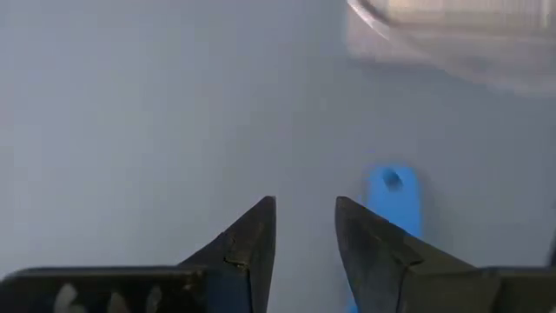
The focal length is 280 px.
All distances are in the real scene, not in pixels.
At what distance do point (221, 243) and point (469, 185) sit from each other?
0.212 metres

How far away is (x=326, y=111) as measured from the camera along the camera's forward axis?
8.15 inches

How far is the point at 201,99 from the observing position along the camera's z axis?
0.217 m

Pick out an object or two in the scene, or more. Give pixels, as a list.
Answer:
- blue measuring cup (393,199)

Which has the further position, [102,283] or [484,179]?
[484,179]

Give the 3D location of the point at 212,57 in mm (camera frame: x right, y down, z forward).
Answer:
(-51, -77, 212)

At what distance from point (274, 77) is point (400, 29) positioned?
9.2 centimetres

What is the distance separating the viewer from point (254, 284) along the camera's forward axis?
6.4cm

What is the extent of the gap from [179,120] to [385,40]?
0.164 m

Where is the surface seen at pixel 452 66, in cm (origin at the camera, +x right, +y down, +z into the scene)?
(12.1, -6.5, 19.6)

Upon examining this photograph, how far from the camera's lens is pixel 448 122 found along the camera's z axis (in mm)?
203

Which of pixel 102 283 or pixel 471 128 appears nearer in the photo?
pixel 102 283

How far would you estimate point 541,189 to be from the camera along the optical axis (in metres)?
0.205

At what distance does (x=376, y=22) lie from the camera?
0.190 m

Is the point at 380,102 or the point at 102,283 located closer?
the point at 102,283

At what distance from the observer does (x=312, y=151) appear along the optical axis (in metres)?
0.213

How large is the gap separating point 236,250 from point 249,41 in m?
0.178

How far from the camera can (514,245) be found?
0.212 metres
